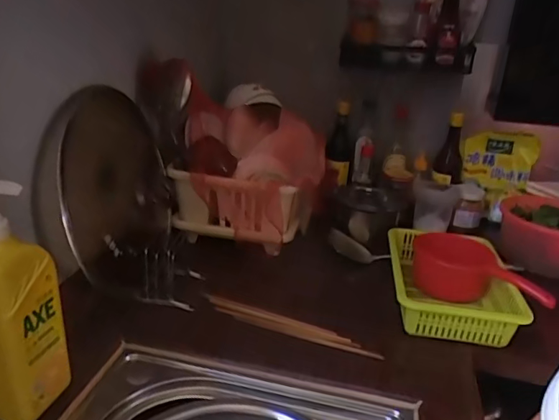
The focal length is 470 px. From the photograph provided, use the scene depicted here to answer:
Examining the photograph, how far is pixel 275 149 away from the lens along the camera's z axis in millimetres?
1095

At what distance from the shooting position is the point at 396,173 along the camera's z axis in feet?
3.799

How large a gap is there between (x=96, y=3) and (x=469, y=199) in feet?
2.865

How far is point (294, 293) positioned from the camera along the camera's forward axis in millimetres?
970

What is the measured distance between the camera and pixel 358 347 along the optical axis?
711 millimetres

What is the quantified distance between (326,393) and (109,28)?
620 mm

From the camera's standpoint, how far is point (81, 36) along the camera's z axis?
741 mm

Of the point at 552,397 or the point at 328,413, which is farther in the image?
the point at 328,413

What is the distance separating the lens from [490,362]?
711 millimetres

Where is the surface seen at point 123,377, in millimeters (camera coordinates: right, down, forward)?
(-217, 232, 658)

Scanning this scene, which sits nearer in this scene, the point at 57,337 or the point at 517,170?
the point at 57,337

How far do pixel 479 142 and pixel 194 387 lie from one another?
87.2 cm

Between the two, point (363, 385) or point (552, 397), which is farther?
point (363, 385)

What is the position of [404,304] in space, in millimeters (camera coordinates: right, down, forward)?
(187, 141, 710)

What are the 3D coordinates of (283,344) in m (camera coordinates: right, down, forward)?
(0.006, 0.206, 0.729)

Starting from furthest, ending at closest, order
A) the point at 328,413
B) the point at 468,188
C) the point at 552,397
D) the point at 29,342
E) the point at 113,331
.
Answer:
the point at 468,188 → the point at 113,331 → the point at 328,413 → the point at 29,342 → the point at 552,397

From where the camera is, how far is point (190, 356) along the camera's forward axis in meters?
0.684

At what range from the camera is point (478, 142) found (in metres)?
1.139

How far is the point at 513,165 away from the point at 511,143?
0.055 m

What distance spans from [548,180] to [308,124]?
601mm

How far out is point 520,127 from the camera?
1.132 meters

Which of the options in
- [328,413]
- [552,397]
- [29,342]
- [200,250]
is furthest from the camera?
[200,250]

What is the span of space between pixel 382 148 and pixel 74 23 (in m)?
0.761
